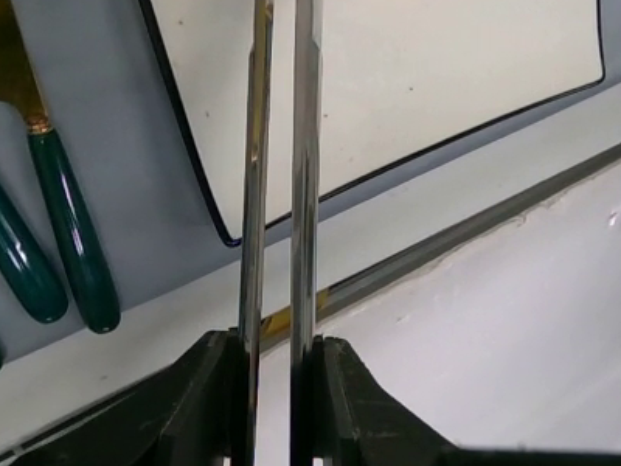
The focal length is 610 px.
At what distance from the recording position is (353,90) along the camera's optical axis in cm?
25.5

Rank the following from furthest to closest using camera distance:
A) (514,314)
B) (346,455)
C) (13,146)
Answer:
(514,314) > (13,146) > (346,455)

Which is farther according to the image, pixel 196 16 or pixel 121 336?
pixel 121 336

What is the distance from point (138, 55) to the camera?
209mm

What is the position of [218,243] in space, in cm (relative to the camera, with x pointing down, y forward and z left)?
(0.4, 25.0, 3.8)

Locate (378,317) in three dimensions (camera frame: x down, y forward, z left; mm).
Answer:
(45, 321, -35)

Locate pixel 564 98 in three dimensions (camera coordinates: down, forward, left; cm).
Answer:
(-6.7, 31.4, -12.7)

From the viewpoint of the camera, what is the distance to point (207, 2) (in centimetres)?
21.0

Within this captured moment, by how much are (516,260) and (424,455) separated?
1.016ft

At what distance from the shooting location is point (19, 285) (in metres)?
0.212

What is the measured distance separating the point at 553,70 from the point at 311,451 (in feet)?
0.807

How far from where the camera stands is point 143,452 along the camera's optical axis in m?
0.074

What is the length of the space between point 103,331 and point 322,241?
0.354 ft

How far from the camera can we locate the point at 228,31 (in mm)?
217

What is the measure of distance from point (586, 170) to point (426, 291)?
0.135 meters

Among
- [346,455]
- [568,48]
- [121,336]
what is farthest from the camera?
[568,48]

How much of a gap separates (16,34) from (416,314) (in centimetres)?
23.5

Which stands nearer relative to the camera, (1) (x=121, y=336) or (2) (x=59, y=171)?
(2) (x=59, y=171)

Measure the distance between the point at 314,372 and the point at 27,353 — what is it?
146 mm

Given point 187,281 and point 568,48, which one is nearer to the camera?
point 187,281

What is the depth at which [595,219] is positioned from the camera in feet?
1.294

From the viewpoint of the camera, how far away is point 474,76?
28.6 centimetres

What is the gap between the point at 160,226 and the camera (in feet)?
0.777
